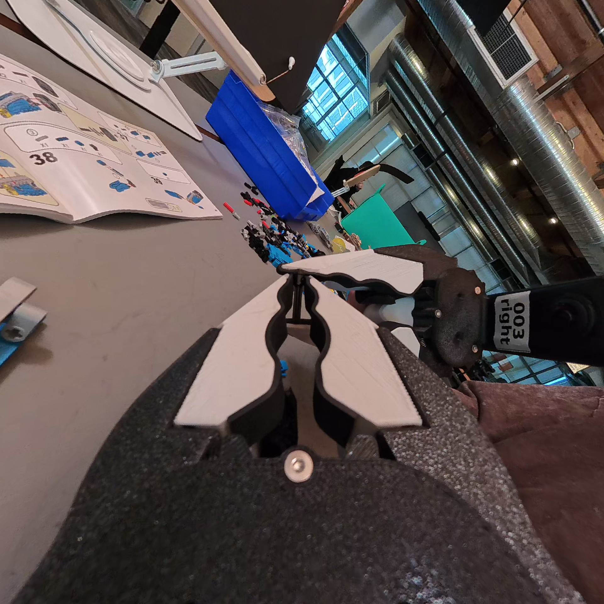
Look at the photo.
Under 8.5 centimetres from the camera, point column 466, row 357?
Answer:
no
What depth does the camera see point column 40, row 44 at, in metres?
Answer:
0.238 metres
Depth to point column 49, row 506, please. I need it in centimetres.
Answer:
9.2 centimetres
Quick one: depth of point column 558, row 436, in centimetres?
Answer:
28.3 centimetres
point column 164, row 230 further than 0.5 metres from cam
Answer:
no
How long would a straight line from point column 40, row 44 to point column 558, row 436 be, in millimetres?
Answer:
664 millimetres
